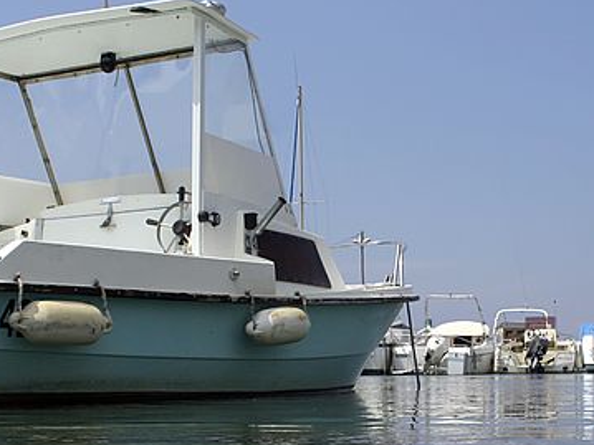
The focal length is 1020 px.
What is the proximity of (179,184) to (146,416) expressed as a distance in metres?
4.13

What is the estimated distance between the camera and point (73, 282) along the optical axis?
993cm

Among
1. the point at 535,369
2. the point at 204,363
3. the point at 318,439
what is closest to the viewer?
the point at 318,439

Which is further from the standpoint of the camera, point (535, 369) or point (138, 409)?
point (535, 369)

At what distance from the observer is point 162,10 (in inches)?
448

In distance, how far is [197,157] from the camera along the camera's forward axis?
11.4 metres

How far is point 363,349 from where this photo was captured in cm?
1452

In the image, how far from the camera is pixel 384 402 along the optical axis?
12417mm

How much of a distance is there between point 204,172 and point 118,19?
187 cm

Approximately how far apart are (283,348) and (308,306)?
671 mm

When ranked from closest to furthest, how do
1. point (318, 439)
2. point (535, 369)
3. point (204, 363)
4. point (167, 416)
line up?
point (318, 439), point (167, 416), point (204, 363), point (535, 369)

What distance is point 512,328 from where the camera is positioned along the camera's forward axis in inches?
1892

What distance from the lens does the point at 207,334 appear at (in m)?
11.2

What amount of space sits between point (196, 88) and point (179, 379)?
322cm

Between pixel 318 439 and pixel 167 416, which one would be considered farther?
pixel 167 416

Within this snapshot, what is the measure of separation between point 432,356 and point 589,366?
8.14 m

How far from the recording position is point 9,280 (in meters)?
9.54

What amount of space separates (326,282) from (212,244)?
98.5 inches

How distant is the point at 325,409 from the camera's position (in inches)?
393

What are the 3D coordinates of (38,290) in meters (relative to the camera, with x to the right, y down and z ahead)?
(-2.42, 0.65, 9.72)

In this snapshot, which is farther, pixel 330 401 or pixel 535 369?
pixel 535 369

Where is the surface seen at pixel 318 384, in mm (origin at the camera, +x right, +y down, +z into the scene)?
(287, 2174, 13565)

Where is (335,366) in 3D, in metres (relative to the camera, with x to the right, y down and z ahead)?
(0.52, 1.96, 13.80)
